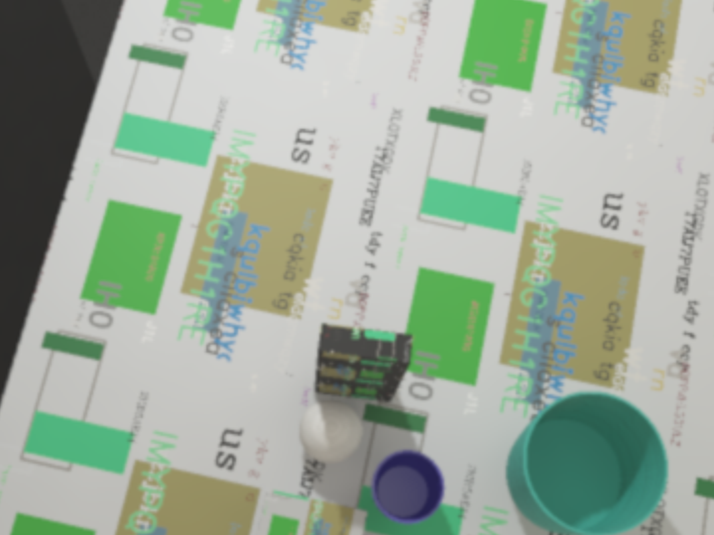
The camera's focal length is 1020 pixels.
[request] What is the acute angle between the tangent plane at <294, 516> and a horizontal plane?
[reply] 0°.
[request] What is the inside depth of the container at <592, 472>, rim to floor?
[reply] 0.101 meters.
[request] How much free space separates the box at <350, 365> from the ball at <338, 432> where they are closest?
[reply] 0.010 meters.
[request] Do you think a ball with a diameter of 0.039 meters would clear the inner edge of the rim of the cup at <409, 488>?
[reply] Yes.
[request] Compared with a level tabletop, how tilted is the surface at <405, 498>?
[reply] 0°.
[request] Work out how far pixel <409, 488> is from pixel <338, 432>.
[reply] 0.095 meters.
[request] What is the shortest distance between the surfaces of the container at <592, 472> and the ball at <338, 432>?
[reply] 0.134 meters.
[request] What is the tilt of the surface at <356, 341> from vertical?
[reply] 90°.
